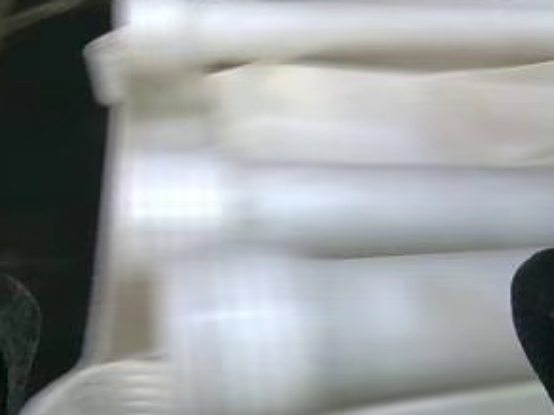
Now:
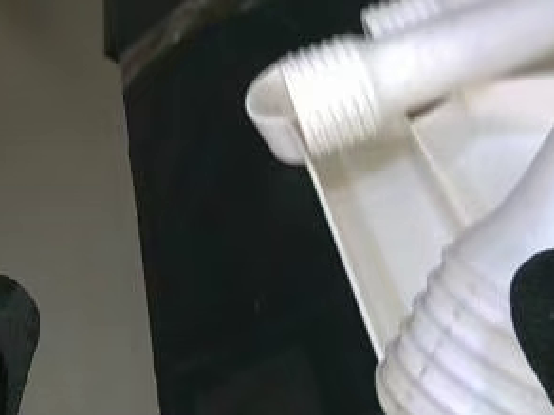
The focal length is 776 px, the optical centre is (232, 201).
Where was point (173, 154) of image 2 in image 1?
[22, 76]
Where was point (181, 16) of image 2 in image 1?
[73, 2]
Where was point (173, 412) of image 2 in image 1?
out of view
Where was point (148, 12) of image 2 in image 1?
out of view
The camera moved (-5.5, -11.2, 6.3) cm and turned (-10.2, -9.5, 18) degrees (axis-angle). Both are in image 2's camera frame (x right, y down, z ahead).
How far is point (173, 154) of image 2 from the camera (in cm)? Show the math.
Same point in image 1: (22, 76)
Lens distortion: small
With the camera's turn undone = (22, 76) rotated by (10.2, 9.5, -18) degrees = (99, -10)
Parallax in y = -10 − 154 = -164 px
Pixels from centre = -10 − 201 = -211 px
Depth = (focal length × move down − pixels from centre × move ahead) ÷ parallax = (776 × (-11.2) − (-211) × 6.3) ÷ (-164) = (-8691.2 − (-1329.3)) ÷ (-164) = -7361.9 ÷ (-164) = 44.9 cm
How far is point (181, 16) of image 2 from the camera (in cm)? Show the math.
Same point in image 1: (73, 2)
Lens distortion: small
With the camera's turn undone = (73, 2) rotated by (10.2, 9.5, -18) degrees = (120, -102)
Parallax in y = -102 − 16 = -118 px
Pixels from centre = -102 − 201 = -303 px
Depth = (focal length × move down − pixels from centre × move ahead) ÷ parallax = (776 × (-11.2) − (-303) × 6.3) ÷ (-118) = (-8691.2 − (-1908.9)) ÷ (-118) = -6782.3 ÷ (-118) = 57.5 cm
